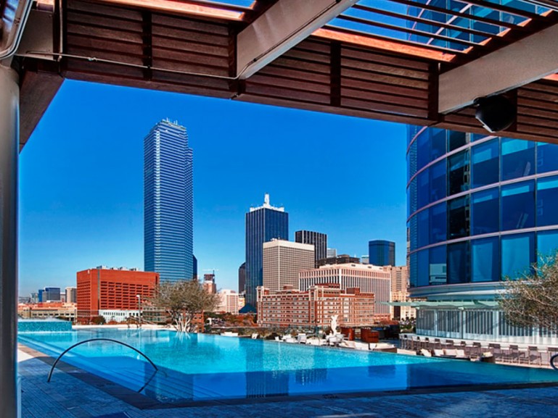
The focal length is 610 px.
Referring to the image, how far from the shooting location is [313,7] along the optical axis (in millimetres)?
3665

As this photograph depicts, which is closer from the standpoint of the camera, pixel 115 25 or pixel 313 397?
pixel 115 25

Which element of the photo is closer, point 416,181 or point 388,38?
point 388,38

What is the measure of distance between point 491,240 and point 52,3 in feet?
69.2

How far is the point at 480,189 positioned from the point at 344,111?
64.1 ft

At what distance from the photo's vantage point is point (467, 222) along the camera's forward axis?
2380cm

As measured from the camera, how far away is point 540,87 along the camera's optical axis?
5.85 metres

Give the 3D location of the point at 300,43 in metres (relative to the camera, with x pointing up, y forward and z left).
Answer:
(1.32, 4.86, -0.17)

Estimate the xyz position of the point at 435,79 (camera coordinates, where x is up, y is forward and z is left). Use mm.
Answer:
(1157, 5402, -1390)

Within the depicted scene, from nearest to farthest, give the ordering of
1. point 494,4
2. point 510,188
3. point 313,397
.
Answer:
point 494,4, point 313,397, point 510,188

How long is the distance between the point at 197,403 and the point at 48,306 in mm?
57793

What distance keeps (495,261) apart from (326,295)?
121 ft

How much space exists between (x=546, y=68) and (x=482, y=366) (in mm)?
10212

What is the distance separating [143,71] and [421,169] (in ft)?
79.8

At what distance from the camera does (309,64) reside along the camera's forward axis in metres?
4.91

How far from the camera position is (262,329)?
91.4ft

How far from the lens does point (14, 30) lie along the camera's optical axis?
11.4 ft

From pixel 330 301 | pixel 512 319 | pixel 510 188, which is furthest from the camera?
pixel 330 301

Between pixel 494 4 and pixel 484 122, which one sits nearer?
pixel 494 4

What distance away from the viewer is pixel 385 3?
4.60 meters

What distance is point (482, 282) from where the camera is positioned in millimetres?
22745

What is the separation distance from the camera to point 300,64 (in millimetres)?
4888

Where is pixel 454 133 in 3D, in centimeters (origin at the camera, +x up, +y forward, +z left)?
(305, 2446, -709)
